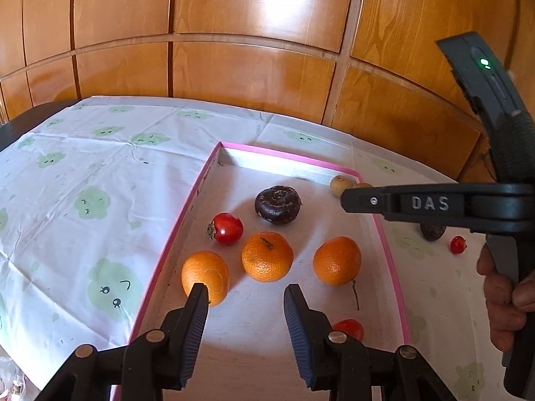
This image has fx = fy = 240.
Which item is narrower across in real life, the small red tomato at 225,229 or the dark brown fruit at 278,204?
the small red tomato
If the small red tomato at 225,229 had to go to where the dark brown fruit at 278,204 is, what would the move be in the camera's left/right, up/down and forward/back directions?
right by 4.7 cm, up by 2.3 cm, forward by 2.5 cm
